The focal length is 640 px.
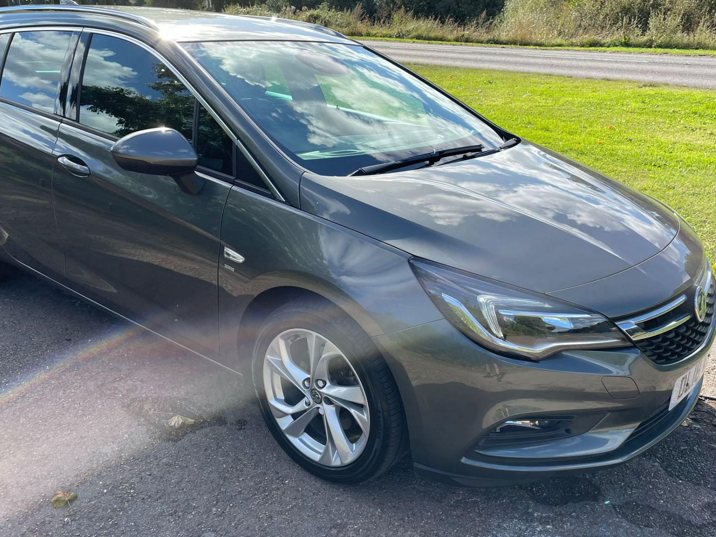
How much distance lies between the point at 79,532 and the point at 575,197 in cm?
231

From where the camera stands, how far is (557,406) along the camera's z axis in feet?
6.74

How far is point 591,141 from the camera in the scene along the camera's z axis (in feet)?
26.0

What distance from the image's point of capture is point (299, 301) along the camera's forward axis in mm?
2389

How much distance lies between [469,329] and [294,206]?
816 mm

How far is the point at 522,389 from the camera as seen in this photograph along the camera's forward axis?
2026mm

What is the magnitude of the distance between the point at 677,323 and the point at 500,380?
0.73 m

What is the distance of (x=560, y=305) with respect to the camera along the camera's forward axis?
206 centimetres

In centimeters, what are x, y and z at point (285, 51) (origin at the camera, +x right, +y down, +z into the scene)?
(-37, -110, 330)

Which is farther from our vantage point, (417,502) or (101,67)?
(101,67)

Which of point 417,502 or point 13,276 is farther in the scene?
point 13,276

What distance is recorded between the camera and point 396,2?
45.9 metres

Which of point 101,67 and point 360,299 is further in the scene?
point 101,67

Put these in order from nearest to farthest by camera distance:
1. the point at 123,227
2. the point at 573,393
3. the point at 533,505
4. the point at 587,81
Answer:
the point at 573,393
the point at 533,505
the point at 123,227
the point at 587,81

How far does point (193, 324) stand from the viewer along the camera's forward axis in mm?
2868

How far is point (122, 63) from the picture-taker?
3095 mm

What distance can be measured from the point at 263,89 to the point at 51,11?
5.45ft

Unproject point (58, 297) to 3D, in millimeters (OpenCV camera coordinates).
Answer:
(-1931, 186, 4224)

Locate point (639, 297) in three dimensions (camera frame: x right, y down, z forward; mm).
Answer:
(960, 99, 2157)

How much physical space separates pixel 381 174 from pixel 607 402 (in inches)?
48.4

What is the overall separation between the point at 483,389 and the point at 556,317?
1.09 ft

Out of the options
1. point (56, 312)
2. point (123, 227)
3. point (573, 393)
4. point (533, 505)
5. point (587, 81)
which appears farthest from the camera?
point (587, 81)

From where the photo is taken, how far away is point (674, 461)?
2.64 metres
